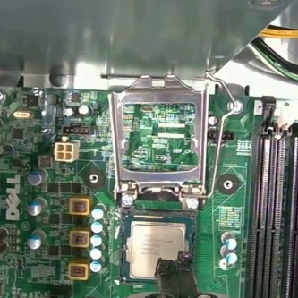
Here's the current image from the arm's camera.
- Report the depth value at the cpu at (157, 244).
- Its depth is about 198 mm.
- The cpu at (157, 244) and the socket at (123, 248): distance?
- 19 mm
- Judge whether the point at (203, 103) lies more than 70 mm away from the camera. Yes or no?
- yes
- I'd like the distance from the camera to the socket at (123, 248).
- It's about 200 mm away.
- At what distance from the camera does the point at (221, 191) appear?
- Around 199 mm.
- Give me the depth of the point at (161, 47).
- Its depth is about 114 mm.
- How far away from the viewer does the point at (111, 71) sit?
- That's 186 mm.
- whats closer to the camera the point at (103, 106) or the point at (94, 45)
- Should be the point at (94, 45).
